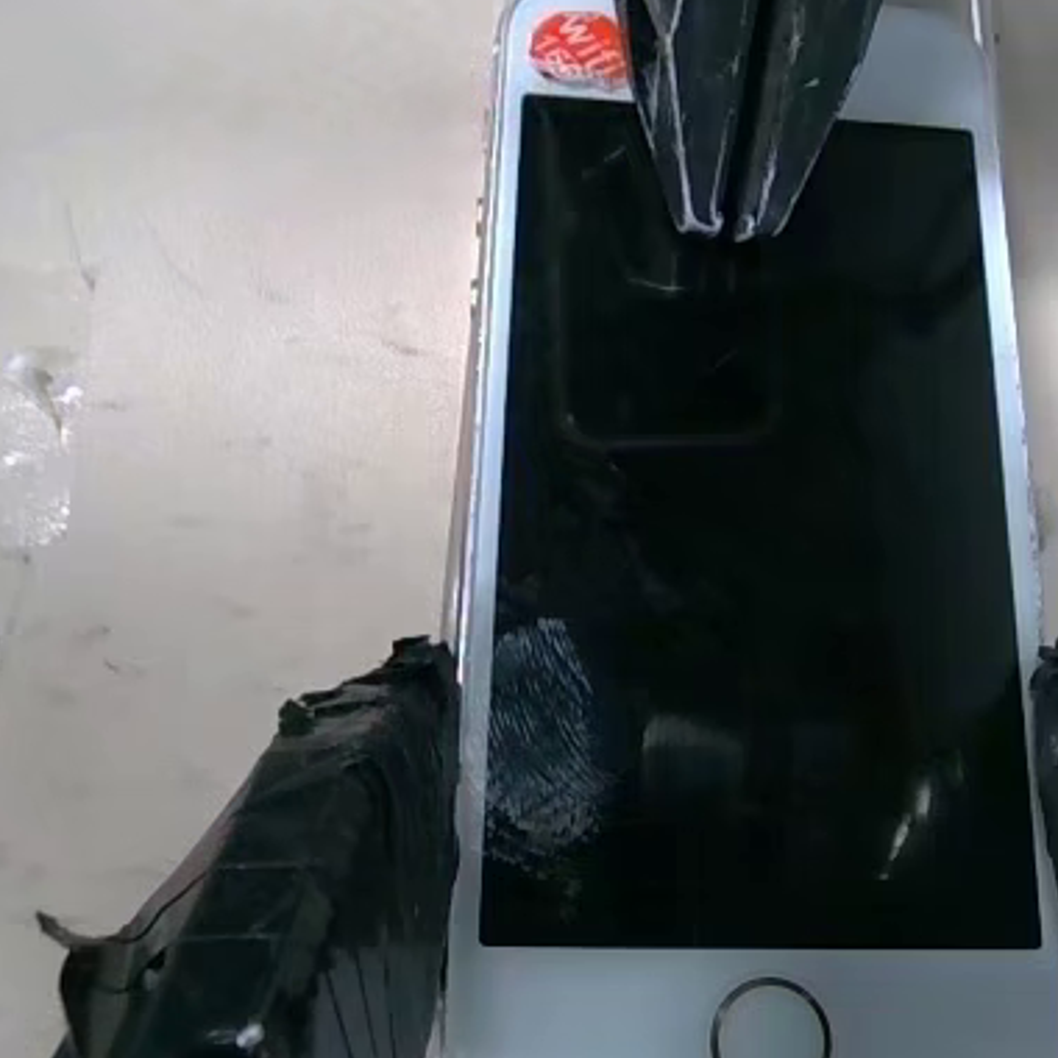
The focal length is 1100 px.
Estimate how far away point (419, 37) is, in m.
0.133
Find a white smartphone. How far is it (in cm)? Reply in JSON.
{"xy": [755, 906], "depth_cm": 9.4}
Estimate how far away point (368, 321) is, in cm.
12.5
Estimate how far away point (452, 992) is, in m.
0.091
